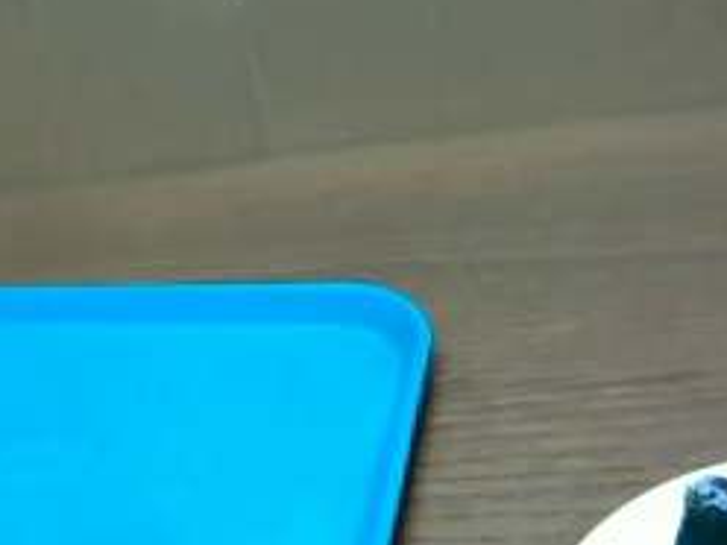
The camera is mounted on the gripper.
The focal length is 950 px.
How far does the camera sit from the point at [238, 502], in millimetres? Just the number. 361
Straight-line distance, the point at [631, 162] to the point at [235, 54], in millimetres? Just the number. 251
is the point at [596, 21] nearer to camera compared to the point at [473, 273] No.
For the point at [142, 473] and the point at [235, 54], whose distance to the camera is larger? point at [235, 54]
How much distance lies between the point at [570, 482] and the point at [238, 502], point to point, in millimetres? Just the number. 118
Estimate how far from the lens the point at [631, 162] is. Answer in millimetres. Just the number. 547
